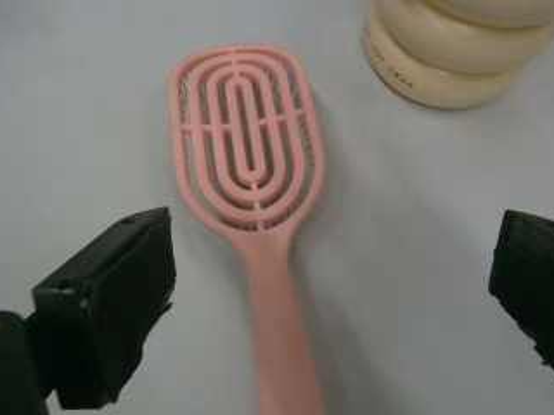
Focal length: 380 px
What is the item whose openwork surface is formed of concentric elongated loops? A vented hairbrush
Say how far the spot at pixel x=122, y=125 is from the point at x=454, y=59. 18.9 cm.
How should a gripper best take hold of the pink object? It should close its fingers gently around the sides of the handle, avoiding the openwork head.
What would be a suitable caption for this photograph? A pink hairbrush lies on a pale surface near a cream-coloured, ribbed object, with dark gripper fingers at the edges.
